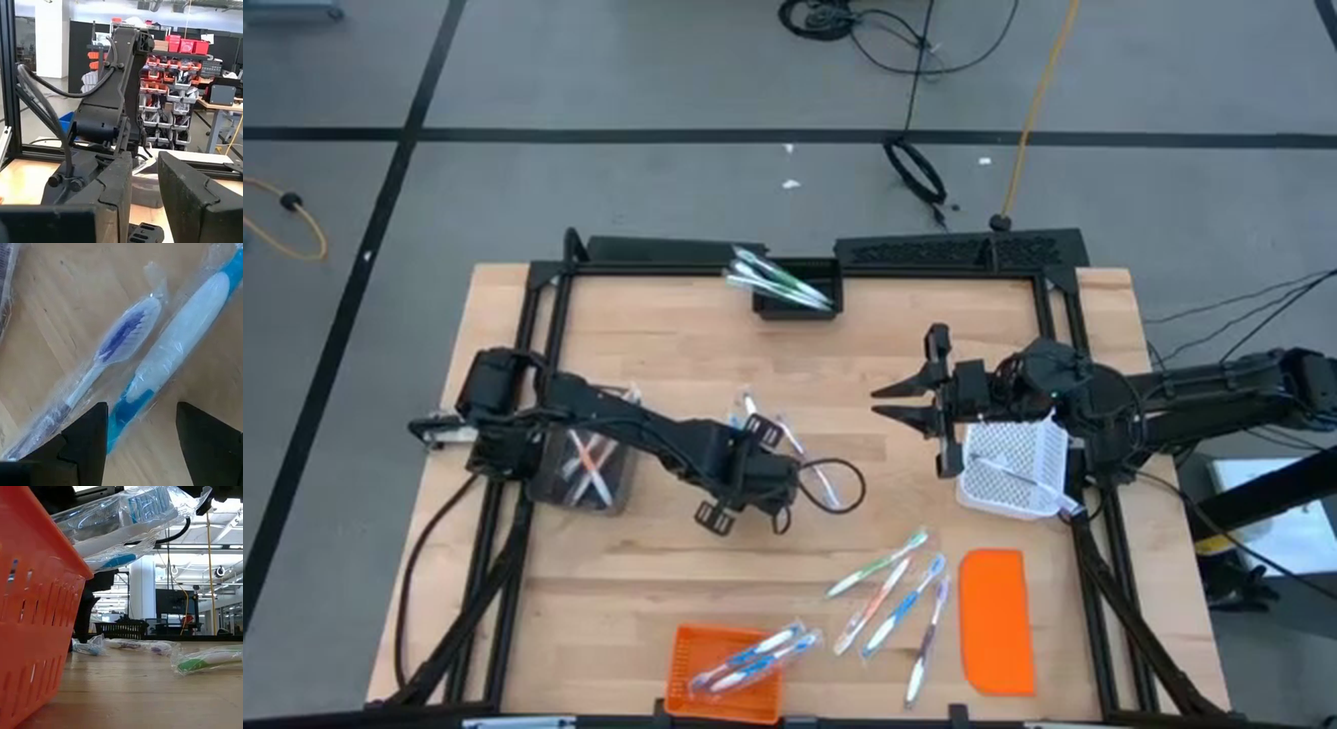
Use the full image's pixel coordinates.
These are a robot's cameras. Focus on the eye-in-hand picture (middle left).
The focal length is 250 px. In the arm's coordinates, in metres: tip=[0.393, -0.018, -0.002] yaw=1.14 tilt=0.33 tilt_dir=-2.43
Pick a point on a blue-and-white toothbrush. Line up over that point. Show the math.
Blue-and-white toothbrush: pixel (181, 353)
Spot straight below the gripper: (141, 410)
Offset right in the picture ≈ 0.017 m
Offset up in the picture ≈ 0.027 m
Picture right, in the arm's axes = (cos(yaw), sin(yaw)) = (cos(1.14), sin(1.14)) = (0.418, 0.909)
Picture up, in the arm's axes = (-sin(yaw), cos(yaw)) = (-0.909, 0.418)
Move = offset right * picture right + offset up * picture up = 0.017 * (0.418, 0.909) + 0.027 * (-0.909, 0.418) = (-0.017, 0.027) m
Goal = tip + move = (0.393, -0.018) + (-0.017, 0.027) = (0.376, 0.009) m
Distance to move = sqrt((-0.017)^2 + 0.027^2) = 0.032 m
Lined up before the move (within 0.02 m)? 0.032 >= 0.02, so no
